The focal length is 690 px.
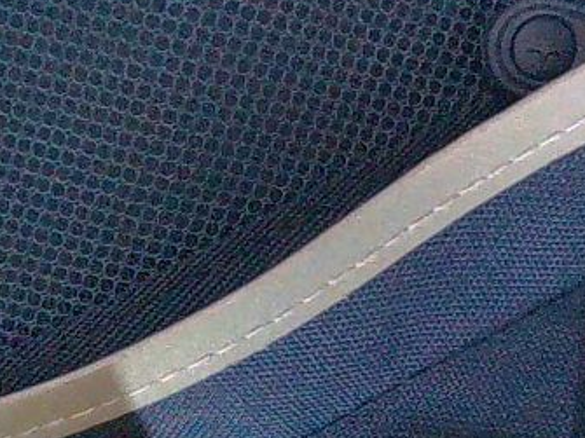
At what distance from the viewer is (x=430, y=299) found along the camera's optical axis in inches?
3.68

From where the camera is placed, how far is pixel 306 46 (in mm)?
101

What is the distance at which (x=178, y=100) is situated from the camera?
0.102 metres

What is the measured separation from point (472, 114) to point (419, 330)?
33 millimetres

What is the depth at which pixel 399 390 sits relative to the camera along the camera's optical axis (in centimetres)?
9.7

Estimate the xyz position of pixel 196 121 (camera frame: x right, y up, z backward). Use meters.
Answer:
(-0.014, 0.014, -0.101)

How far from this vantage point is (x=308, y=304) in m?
0.090

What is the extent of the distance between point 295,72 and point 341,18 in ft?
0.034

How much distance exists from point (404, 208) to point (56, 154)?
5.2 centimetres

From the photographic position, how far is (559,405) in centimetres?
9.6

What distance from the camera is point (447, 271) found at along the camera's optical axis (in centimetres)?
9.3

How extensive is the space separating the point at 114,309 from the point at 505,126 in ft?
0.201

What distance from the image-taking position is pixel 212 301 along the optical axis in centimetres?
9.5

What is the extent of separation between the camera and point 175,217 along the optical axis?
4.08 inches

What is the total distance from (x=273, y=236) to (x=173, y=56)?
30 millimetres

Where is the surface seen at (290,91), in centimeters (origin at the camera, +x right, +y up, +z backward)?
(0.0, 1.9, -10.1)

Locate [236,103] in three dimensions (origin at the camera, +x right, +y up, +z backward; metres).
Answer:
(-0.008, 0.017, -0.101)
